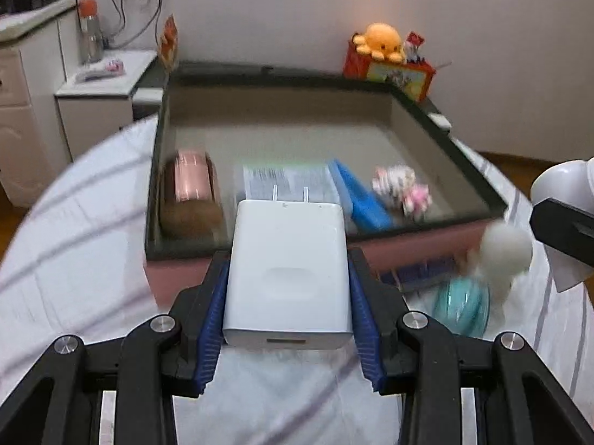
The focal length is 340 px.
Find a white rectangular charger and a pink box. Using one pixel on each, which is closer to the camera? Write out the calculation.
White rectangular charger: pixel (286, 271), depth ≈ 10.1 cm
Pink box: pixel (433, 244), depth ≈ 23.0 cm
Compare the depths: 10.1 < 23.0
Closer: white rectangular charger
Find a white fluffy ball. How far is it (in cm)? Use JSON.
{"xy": [506, 244], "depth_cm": 20.5}
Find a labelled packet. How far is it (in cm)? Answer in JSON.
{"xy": [286, 182], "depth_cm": 25.9}
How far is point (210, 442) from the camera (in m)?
0.134
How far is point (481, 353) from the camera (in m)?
0.065
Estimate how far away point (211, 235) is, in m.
0.239
